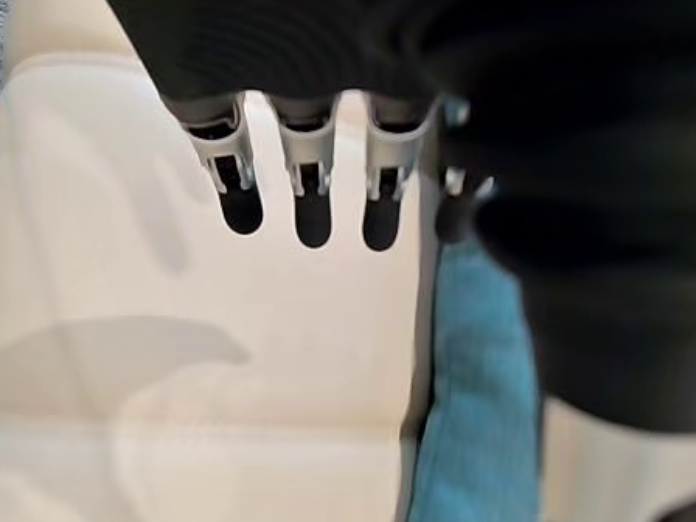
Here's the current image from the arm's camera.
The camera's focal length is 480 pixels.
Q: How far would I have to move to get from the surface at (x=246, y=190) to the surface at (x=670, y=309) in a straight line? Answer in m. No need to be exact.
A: 0.13 meters
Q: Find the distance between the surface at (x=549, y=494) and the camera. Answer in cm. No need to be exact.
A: 6 centimeters
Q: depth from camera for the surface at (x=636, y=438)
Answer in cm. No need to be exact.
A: 5 centimeters
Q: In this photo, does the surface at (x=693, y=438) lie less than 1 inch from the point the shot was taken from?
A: no
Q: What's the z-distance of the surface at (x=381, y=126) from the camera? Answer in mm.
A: 126 millimeters
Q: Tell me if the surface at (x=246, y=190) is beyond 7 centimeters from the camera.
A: yes
